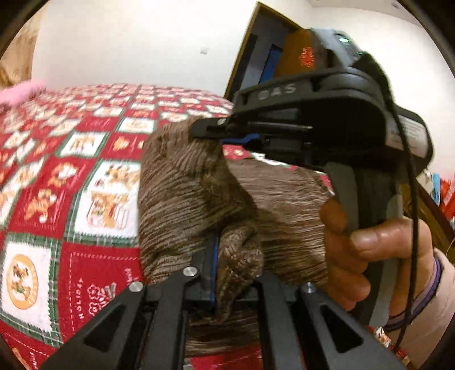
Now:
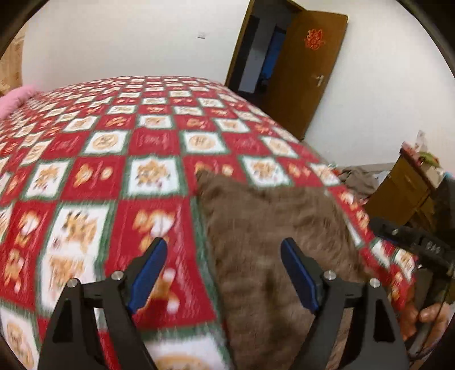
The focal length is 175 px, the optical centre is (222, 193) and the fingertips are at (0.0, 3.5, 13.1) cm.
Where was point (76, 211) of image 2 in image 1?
[117, 165]
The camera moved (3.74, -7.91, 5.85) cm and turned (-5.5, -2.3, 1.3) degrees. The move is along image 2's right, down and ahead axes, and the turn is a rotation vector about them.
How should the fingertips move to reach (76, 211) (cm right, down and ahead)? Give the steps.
Match in image 1: (117, 165)
Lens distortion: too large to triangulate
Estimated depth ≈ 15.6 cm
Right of the camera ≈ -17.7 cm
Down from the camera ≈ 2.2 cm
Offset = (right, down, depth) − fingertips = (-17.7, 2.2, 15.6) − (0.0, 3.5, 13.1) = (-17.7, -1.3, 2.5) cm
Between the fingers? no
